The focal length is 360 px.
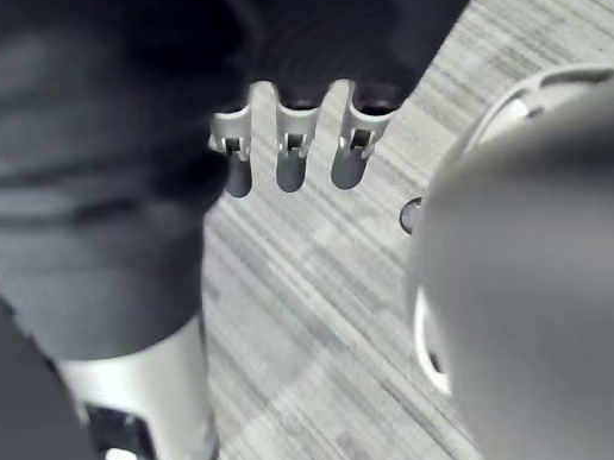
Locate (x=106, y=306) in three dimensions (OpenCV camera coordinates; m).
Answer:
(-0.030, 0.011, 0.051)

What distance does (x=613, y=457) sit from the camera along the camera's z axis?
0.270ft

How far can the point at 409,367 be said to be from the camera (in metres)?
0.609

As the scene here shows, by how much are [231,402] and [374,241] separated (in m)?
0.422

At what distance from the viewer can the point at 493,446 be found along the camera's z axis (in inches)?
4.59

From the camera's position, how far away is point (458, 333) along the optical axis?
0.408 feet

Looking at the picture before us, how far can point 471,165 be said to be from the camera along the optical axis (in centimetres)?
9.9

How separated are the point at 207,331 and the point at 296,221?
0.962 ft

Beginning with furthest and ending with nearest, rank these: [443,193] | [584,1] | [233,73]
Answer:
1. [584,1]
2. [443,193]
3. [233,73]

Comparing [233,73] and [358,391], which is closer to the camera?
[233,73]

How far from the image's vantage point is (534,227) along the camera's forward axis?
103mm

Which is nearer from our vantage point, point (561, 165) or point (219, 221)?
point (561, 165)

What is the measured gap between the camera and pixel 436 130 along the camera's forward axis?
0.612m

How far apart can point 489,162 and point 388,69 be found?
35 mm

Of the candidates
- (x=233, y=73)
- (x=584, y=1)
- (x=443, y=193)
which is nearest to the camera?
(x=233, y=73)

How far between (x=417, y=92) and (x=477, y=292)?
57.8cm

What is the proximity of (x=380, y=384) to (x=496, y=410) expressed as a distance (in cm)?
55.4

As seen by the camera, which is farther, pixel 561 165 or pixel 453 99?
pixel 453 99

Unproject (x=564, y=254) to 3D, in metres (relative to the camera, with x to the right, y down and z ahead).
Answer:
(0.063, 0.006, 0.095)

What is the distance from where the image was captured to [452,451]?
586 mm

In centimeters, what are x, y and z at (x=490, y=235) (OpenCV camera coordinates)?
(5.5, 0.2, 11.5)

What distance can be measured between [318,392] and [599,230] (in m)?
0.635

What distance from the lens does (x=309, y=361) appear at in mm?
658
